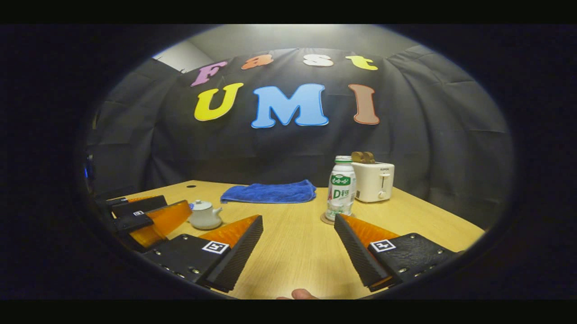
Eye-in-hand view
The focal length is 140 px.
what depth is the spot at pixel (381, 103) at
Report lengths in mm. Format: JSON
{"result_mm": 497}
For this image, determine the depth of the spot at pixel (291, 171). Report lengths in mm. Format: JSON
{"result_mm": 622}
which is nearer, the spot at pixel (272, 113) or the spot at pixel (334, 250)
Format: JSON
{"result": "spot at pixel (334, 250)"}
Depth reading at the spot at pixel (323, 151), in mm? Format: JSON
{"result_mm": 591}
Measure how far the spot at pixel (381, 103) and the spot at pixel (295, 79) are from each other. Report lengths in mm. Format: JSON
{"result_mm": 486}
Judging from the image, how far is the spot at pixel (272, 113) from the spot at pixel (323, 129), in mm? Format: JSON
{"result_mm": 244}
How far is the spot at pixel (323, 129) from where the picture was taken, in mm? Format: JSON
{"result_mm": 567}
